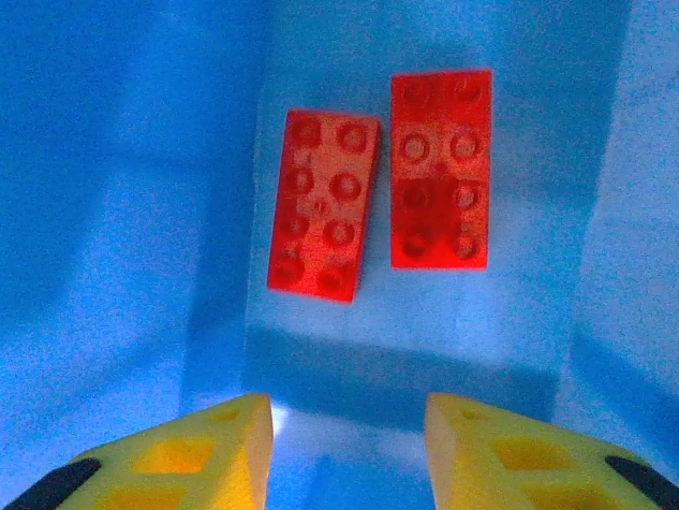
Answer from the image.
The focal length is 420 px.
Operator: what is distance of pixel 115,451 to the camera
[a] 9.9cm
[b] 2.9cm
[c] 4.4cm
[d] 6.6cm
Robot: d
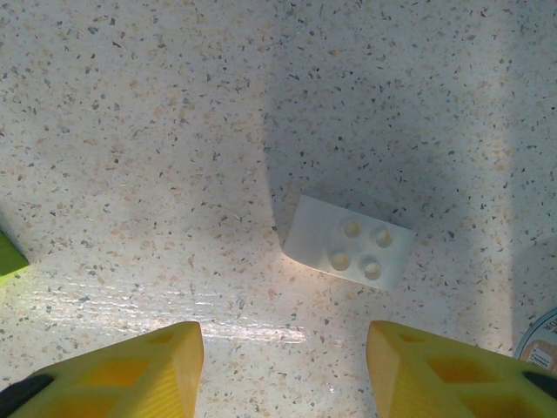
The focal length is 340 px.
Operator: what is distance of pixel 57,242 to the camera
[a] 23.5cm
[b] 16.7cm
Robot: b
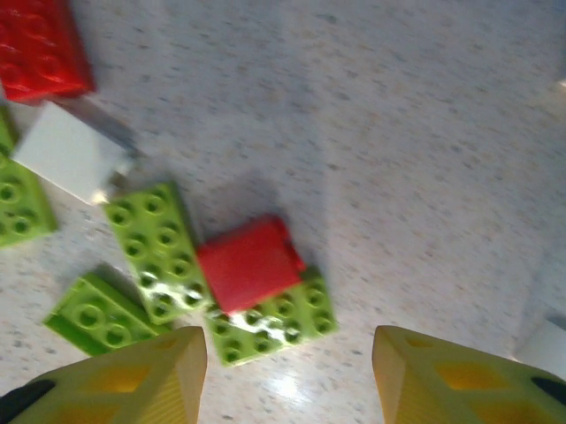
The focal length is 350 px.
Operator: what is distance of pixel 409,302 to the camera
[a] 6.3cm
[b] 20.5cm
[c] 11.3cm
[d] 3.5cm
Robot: b
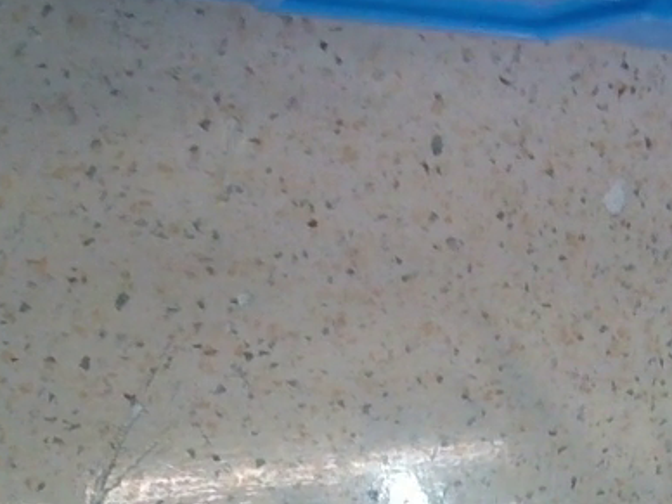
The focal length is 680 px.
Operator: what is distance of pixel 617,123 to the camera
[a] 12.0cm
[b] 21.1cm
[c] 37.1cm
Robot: b
